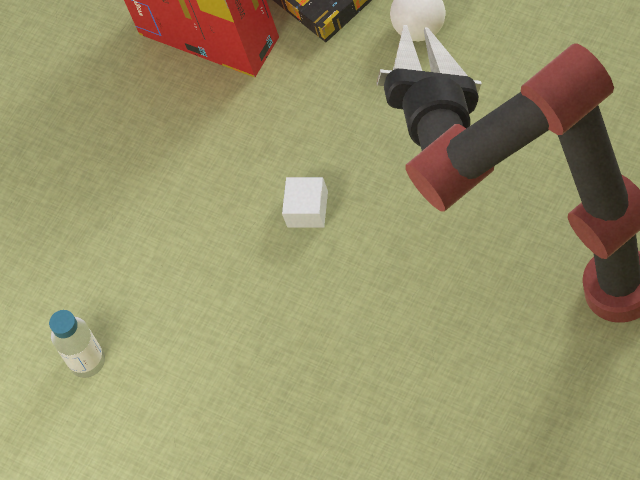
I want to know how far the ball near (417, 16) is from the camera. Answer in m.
2.77 metres
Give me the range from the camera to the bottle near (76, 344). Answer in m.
2.62 metres
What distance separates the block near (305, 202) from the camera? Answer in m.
2.71 metres
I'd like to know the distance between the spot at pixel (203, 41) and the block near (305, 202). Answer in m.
0.26 metres
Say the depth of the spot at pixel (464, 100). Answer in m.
2.46 metres
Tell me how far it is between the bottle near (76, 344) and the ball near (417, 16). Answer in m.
0.57 metres
